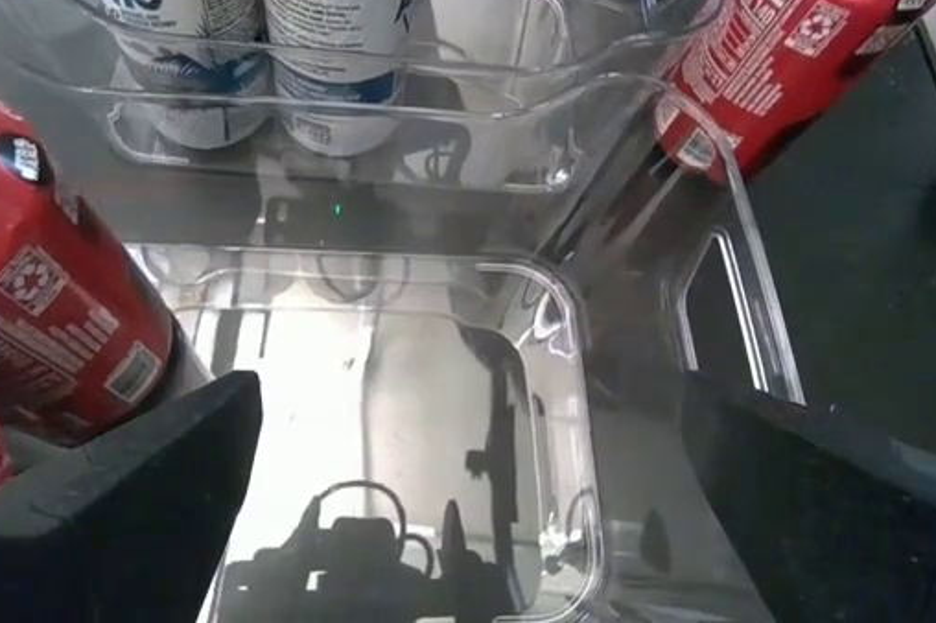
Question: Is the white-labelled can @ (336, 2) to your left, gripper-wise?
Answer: Yes.

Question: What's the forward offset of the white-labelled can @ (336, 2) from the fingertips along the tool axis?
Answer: Around 12.4 cm.

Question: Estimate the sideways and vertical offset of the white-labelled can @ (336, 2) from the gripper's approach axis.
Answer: Left by 3.9 cm, then up by 8.0 cm.

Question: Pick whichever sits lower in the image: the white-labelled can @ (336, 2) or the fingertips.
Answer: The fingertips.

